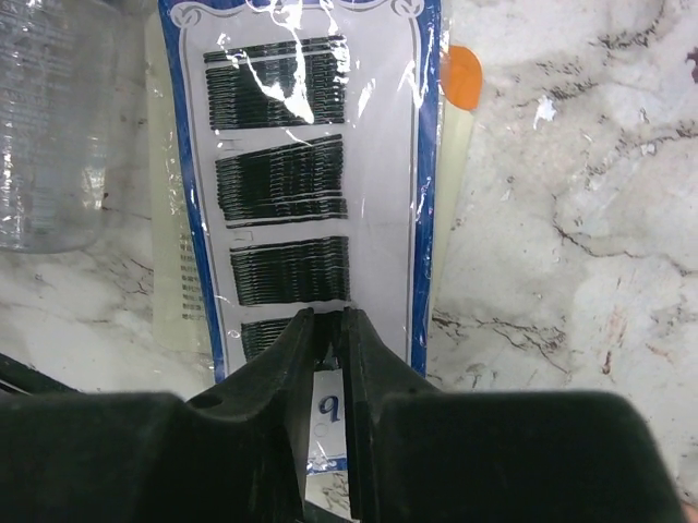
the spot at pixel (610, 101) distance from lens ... 5.1 inches.
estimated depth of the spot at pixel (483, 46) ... 5.0 inches.
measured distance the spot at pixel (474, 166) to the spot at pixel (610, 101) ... 1.7 inches.
